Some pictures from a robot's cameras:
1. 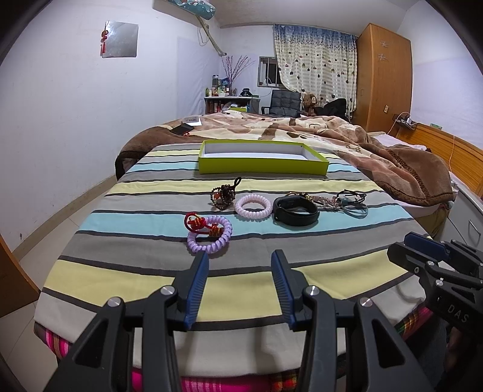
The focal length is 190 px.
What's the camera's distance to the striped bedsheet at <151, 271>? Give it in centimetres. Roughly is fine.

roughly 16 cm

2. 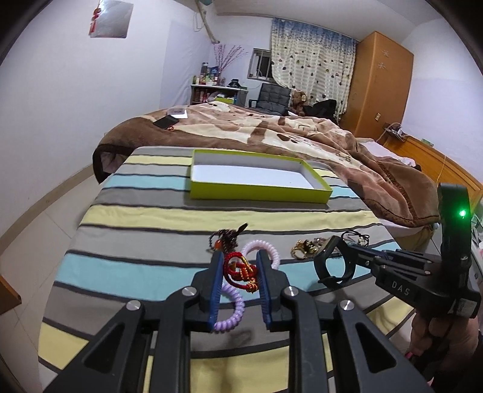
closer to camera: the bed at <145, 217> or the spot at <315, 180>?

the bed at <145, 217>

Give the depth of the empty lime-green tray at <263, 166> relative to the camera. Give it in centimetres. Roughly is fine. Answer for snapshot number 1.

roughly 36 cm

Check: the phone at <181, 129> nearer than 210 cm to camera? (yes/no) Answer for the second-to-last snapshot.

yes

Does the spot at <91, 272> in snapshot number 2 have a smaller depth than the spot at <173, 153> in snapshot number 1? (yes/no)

yes

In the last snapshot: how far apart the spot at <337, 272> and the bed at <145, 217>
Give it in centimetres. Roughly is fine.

roughly 28 cm

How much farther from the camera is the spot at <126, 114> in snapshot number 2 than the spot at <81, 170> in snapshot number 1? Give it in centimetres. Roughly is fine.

31 cm

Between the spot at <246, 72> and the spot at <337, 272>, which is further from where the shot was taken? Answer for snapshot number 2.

the spot at <246, 72>

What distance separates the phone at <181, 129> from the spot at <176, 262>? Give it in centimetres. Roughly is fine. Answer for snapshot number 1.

roughly 96 cm

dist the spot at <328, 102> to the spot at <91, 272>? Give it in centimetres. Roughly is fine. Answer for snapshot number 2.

roughly 290 cm

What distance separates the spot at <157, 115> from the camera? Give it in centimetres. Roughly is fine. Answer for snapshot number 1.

roughly 170 cm

